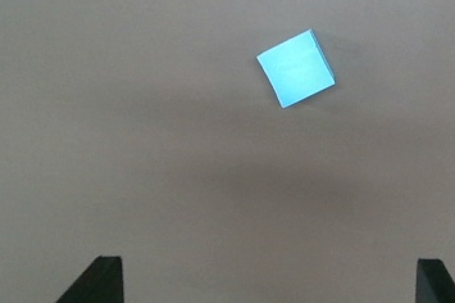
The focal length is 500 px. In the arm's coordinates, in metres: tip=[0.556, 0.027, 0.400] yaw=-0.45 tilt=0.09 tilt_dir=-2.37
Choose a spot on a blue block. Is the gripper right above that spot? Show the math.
Blue block: at (296, 68)
Where the gripper would land: (303, 81)
Offset right in the image ≈ -0.007 m
Offset up in the image ≈ 0.014 m
Image right, in the arm's axes = (cos(yaw), sin(yaw)) = (cos(-0.45), sin(-0.45)) = (0.900, -0.435)
Image up, in the arm's axes = (-sin(yaw), cos(yaw)) = (0.435, 0.900)
Move = offset right × image right + offset up × image up = -0.007 × (0.900, -0.435) + 0.014 × (0.435, 0.900) = (0.000, 0.016) m
New position = tip + move = (0.556, 0.027) + (0.000, 0.016) = (0.556, 0.043) m
Distance to move = √(0.000² + 0.016²) = 0.016 m
Lined up (within 0.02 m)? 0.016 < 0.02, so yes
